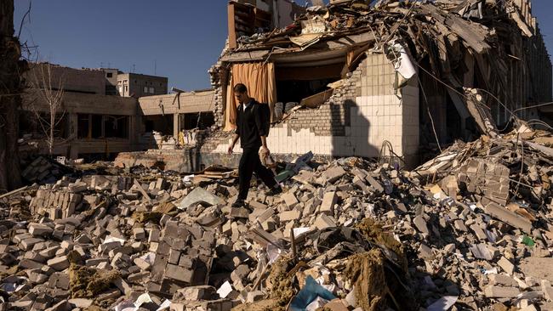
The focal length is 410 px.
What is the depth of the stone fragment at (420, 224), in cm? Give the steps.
Endpoints: (416, 215), (428, 234)
Physical size ≈ 27.4 cm
Size in pixels = √((428 − 416)² + (234 − 215)²) = 22 px
Distance from the camera = focal length × physical size ÷ size in pixels = 410 × 27.4 ÷ 22 = 510.6 cm
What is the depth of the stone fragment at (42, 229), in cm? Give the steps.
Endpoints: (28, 228), (53, 230)
Physical size ≈ 33.1 cm
Size in pixels = √((53 − 28)² + (230 − 228)²) = 25 px
Distance from the camera = focal length × physical size ÷ size in pixels = 410 × 33.1 ÷ 25 = 542.8 cm
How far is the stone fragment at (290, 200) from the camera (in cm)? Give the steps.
Endpoints: (285, 192), (294, 206)
Physical size ≈ 22.1 cm
Size in pixels = √((294 − 285)² + (206 − 192)²) = 17 px
Distance from the camera = focal length × physical size ÷ size in pixels = 410 × 22.1 ÷ 17 = 533.0 cm
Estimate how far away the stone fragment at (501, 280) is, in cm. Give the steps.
Endpoints: (488, 278), (516, 281)
Physical size ≈ 30.1 cm
Size in pixels = √((516 − 488)² + (281 − 278)²) = 28 px
Distance from the camera = focal length × physical size ÷ size in pixels = 410 × 30.1 ÷ 28 = 440.8 cm
